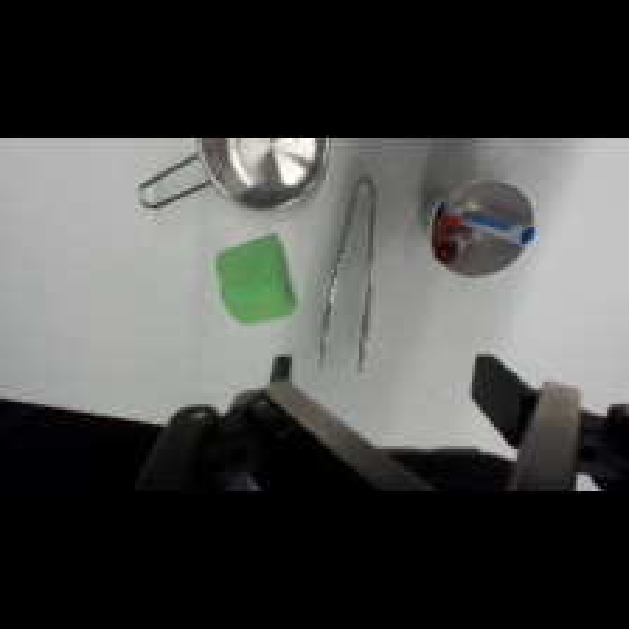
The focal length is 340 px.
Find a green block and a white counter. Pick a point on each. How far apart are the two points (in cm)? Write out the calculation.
Green block: at (256, 279), depth ~ 40.9 cm
White counter: at (99, 296), depth ~ 47.4 cm
Offset across the image ~ 23.1 cm
Depth offset = 47.4 - 40.9 = 6.5 cm
Straight-line distance = sqrt(offset across the image**2 + depth offset**2) = sqrt(23.1**2 + 6.5**2) = 24.0 cm
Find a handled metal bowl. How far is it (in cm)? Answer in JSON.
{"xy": [262, 167], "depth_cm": 39.5}
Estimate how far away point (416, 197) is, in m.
0.40
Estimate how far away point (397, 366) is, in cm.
47.9
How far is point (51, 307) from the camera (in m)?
0.48
